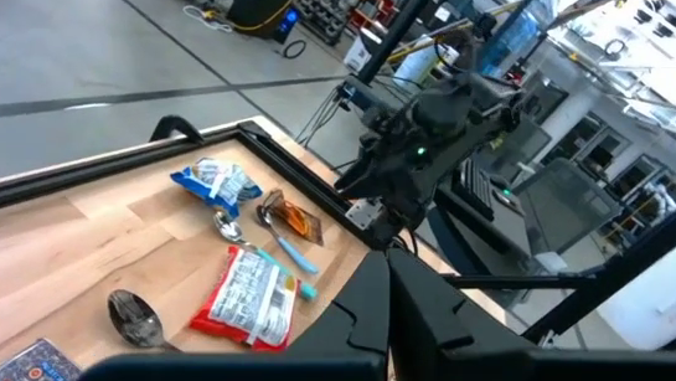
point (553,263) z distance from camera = 168.5 centimetres
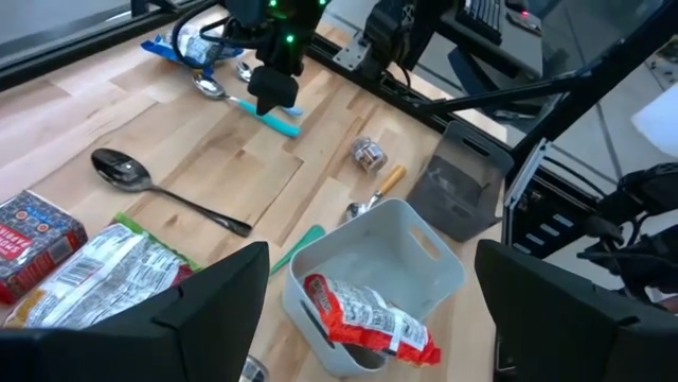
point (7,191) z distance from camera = 36.2 centimetres
